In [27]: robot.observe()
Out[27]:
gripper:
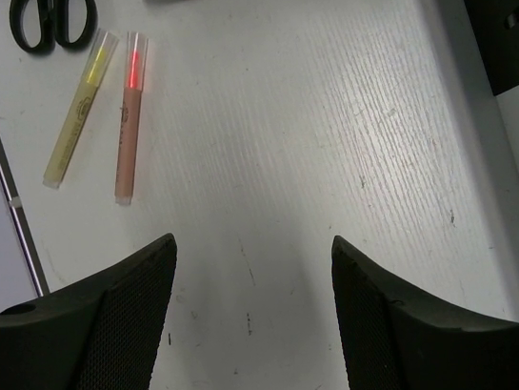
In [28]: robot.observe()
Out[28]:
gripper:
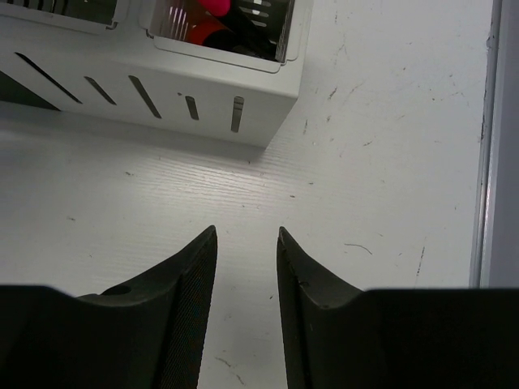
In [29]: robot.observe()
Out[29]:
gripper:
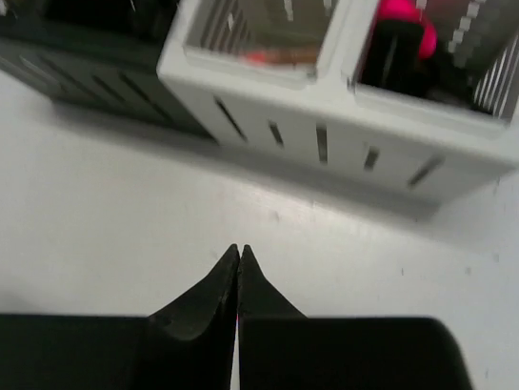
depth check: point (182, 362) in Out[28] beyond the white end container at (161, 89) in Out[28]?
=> nope
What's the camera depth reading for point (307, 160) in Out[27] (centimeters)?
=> Maybe 25.1cm.
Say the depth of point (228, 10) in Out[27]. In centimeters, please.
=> 25.6cm or so.
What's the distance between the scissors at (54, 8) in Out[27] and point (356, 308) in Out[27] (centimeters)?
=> I'd say 29.1cm.
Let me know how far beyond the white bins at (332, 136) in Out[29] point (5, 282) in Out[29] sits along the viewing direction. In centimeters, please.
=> Close to 13.4cm.
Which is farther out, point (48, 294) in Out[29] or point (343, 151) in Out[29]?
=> The farther one is point (48, 294) in Out[29].
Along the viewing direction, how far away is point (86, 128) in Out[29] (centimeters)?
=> 35.9cm, roughly.
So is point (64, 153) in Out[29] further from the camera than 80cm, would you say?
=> nope
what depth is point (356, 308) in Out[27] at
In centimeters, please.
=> Somewhere near 10.5cm.
